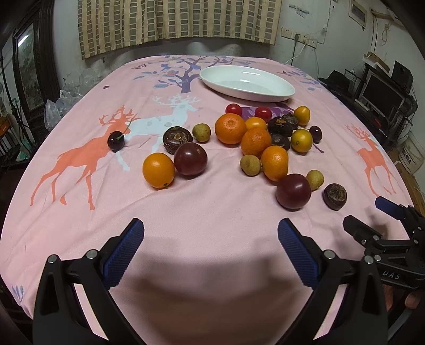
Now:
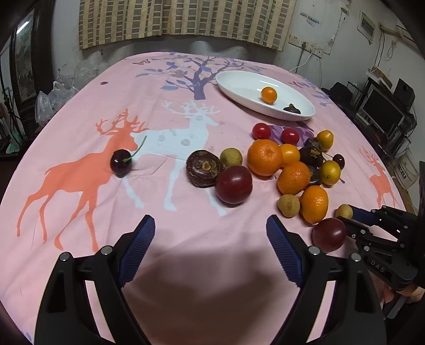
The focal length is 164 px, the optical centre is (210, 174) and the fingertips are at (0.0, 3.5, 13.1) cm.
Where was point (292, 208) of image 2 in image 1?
[251, 165]
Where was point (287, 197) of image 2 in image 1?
[246, 157]
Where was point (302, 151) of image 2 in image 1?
[270, 122]
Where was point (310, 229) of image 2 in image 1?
[275, 189]
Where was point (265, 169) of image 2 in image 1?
[228, 137]
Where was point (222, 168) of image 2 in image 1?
[191, 138]
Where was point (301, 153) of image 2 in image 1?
[269, 124]
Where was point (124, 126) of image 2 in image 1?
[120, 117]
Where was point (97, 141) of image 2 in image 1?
[99, 130]
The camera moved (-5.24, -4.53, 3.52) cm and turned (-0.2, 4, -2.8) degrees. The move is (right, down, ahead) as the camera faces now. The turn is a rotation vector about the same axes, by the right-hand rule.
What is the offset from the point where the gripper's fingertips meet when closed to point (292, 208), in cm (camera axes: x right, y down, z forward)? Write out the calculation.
Same point in image 1: (251, 165)
Lens distortion: too large to triangulate
Depth ≈ 15.6 cm
Right of the camera ≈ 8.8 cm
Down from the camera ≈ 3.6 cm
From the fingertips = (right, down, depth) - fingertips = (8.8, 3.6, 15.6) - (0.0, 3.5, 13.1) = (8.8, 0.1, 2.5) cm
Is that point where the fingertips would close? no
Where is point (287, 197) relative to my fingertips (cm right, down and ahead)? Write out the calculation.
Same point in image 1: (246, 157)
Lens distortion: too large to triangulate
Depth ≈ 16.2 cm
Right of the camera ≈ 8.3 cm
Down from the camera ≈ 2.5 cm
From the fingertips = (right, down, depth) - fingertips = (8.3, 2.5, 16.2) - (0.0, 3.5, 13.1) = (8.3, -1.0, 3.1) cm
Is that point where the fingertips would close? no
